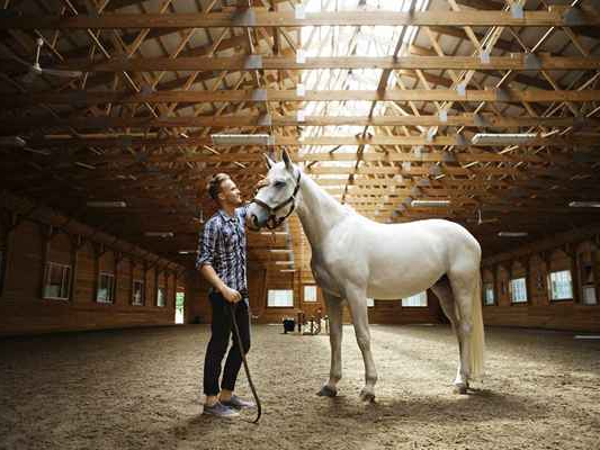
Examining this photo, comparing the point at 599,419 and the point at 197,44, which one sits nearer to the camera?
the point at 599,419

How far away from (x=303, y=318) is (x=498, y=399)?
15.6 meters

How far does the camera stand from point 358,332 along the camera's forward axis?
3.46 meters

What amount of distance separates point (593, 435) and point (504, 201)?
44.4 feet

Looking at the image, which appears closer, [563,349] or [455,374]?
[455,374]

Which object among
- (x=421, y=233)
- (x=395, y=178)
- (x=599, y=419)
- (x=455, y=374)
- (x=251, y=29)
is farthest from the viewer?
(x=395, y=178)

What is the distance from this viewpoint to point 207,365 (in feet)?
9.79

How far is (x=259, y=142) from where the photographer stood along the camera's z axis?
8863 millimetres

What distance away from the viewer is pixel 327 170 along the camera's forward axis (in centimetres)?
1231

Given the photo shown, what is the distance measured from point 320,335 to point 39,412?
12494mm

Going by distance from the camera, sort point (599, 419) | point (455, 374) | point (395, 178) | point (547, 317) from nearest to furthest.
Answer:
point (599, 419) < point (455, 374) < point (395, 178) < point (547, 317)

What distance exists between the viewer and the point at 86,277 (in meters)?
17.5

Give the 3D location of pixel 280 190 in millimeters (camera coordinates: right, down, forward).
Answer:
(-164, -293, 3392)

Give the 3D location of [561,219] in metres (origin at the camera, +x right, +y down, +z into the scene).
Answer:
(10.99, -0.21, 16.78)

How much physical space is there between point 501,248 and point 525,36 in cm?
1728

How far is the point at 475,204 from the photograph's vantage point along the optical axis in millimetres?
15288

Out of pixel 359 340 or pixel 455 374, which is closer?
pixel 359 340

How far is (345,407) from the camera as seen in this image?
10.4ft

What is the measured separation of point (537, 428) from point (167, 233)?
59.6 feet

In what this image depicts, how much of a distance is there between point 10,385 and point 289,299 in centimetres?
2705

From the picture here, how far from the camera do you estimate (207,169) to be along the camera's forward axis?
11543 mm

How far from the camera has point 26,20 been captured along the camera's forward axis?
5.29 meters

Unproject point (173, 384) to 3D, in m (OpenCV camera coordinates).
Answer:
(-1.40, 1.77, 4.41)
